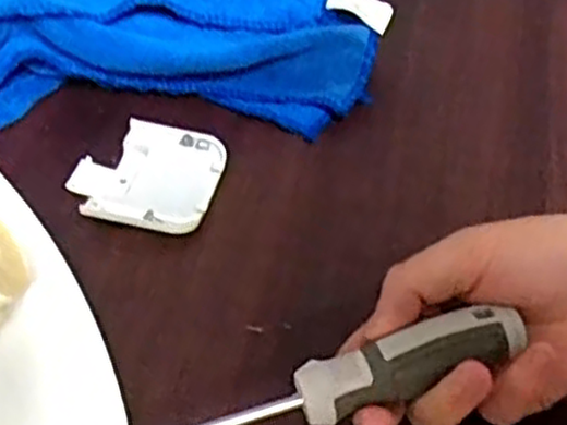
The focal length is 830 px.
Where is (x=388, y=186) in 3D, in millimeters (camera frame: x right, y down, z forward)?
(56, -14, 444)

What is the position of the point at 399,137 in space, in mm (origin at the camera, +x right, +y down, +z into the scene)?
(66, -43, 471)

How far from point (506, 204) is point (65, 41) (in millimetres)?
266

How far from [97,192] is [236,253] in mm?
90

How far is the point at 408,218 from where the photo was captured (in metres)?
0.426

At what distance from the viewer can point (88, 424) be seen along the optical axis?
34.0cm

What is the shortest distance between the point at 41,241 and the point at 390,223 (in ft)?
0.571

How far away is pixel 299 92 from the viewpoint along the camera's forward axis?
1.590 feet

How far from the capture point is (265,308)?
39.2 centimetres

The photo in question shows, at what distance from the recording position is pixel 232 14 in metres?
0.493

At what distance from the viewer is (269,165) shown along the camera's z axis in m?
0.453

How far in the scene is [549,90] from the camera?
48.9 centimetres

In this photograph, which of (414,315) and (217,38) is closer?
(414,315)

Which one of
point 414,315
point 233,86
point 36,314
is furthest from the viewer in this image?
point 233,86

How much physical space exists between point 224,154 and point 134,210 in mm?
61

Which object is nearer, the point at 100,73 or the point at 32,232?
the point at 32,232

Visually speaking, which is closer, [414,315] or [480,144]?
[414,315]

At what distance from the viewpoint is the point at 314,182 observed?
44.4 cm

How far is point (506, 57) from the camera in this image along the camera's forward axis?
1.679 ft

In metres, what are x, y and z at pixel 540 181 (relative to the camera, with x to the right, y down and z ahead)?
(0.136, -0.017, 0.439)

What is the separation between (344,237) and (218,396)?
0.108 meters

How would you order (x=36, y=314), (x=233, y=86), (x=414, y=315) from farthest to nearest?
1. (x=233, y=86)
2. (x=36, y=314)
3. (x=414, y=315)

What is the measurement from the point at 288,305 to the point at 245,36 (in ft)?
0.584
